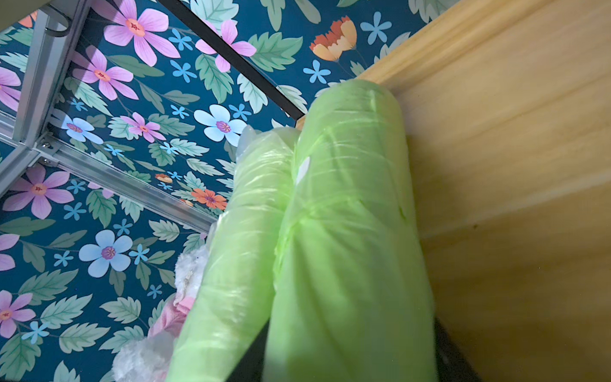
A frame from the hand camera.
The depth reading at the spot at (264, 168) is 154mm.
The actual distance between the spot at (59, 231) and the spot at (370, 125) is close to 732mm.
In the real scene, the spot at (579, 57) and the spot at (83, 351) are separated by 816mm, point to point.
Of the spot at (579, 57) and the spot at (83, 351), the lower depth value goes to the spot at (579, 57).
